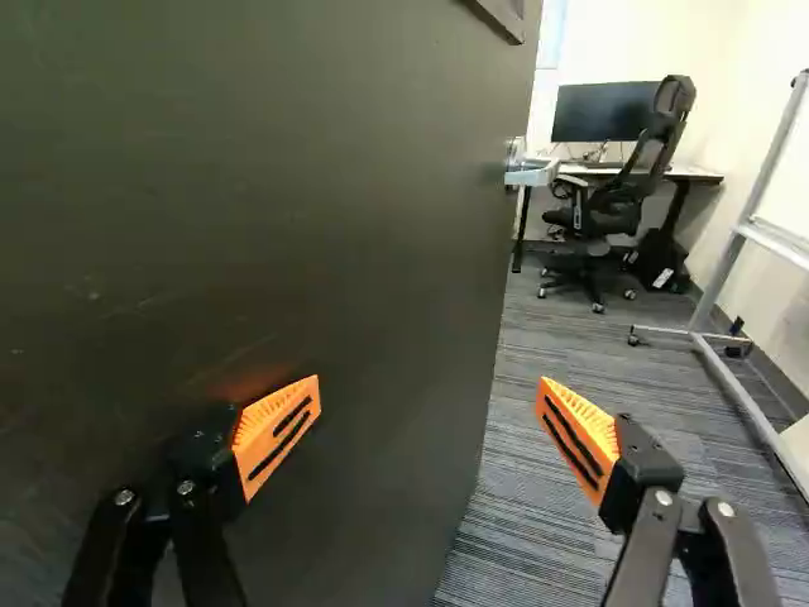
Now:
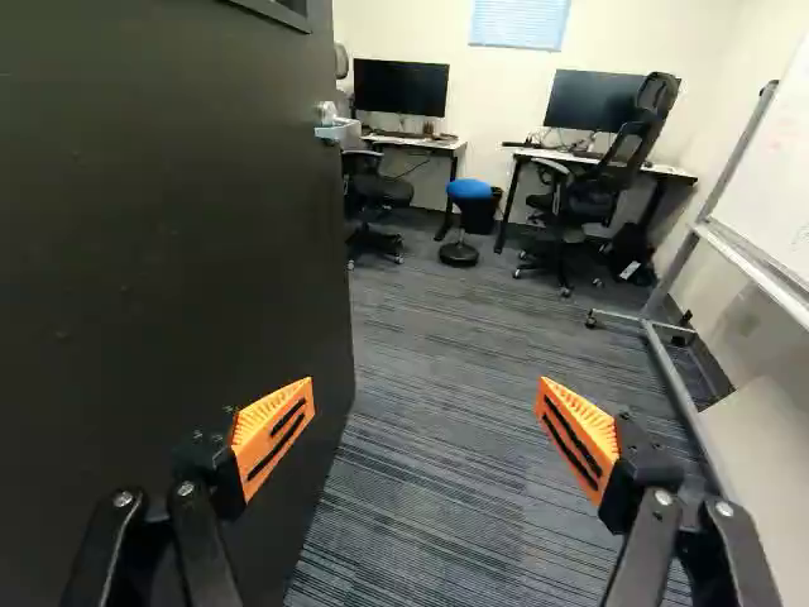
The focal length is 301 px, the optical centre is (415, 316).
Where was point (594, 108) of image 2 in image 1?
[603, 118]
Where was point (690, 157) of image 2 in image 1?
[706, 157]
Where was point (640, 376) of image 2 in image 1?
[703, 397]
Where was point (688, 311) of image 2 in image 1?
[738, 318]
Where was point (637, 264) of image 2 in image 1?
[670, 272]
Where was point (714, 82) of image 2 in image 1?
[725, 80]
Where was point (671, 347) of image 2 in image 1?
[727, 359]
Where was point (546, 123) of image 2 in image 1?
[554, 139]
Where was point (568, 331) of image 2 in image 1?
[610, 352]
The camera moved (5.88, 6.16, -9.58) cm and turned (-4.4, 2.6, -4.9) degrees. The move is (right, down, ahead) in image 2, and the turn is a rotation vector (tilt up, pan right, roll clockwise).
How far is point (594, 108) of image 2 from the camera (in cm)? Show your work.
In image 1: (603, 118)
Lens distortion: small
With the camera's turn undone = (603, 118) rotated by (4.4, -2.6, 4.9) degrees = (611, 107)
Shift in x = 611 - 594 = 17 px
Pixels from centre = 611 - 415 = 196 px
Depth = (focal length * move right - pixels from centre * move ahead) / shift = (301 * 5.88 - 196 * (-9.58)) / 17 = (1769.88 - (-1877.68)) / 17 = 3647.56 / 17 = 214.6 cm
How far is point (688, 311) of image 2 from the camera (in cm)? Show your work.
In image 1: (738, 318)
Lens distortion: too large to triangulate
Depth by eye ≈ 180.1 cm
